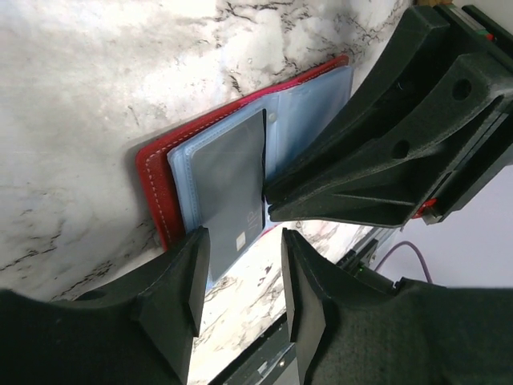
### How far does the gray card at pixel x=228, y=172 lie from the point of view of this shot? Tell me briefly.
That's 15.0 cm.

